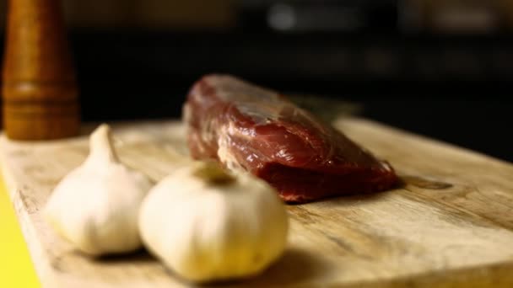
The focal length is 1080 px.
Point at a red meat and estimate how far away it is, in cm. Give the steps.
Location: (277, 142)
Opposite edges: (186, 102), (388, 188)
Apparent size = √((388 − 186)² + (188 − 102)²) = 220 px
Real size ≈ 11.6 cm
Depth = focal length × real size ÷ apparent size = 1080 × 11.6 ÷ 220 = 56.9 cm
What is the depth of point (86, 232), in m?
0.451
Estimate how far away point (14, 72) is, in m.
0.740
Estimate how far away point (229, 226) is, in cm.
41.8
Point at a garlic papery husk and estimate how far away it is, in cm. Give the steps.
Location: (213, 224)
Opposite edges: (139, 216), (286, 232)
Apparent size = √((286 − 139)² + (232 − 216)²) = 148 px
Real size ≈ 5.8 cm
Depth = focal length × real size ÷ apparent size = 1080 × 5.8 ÷ 148 = 42.3 cm
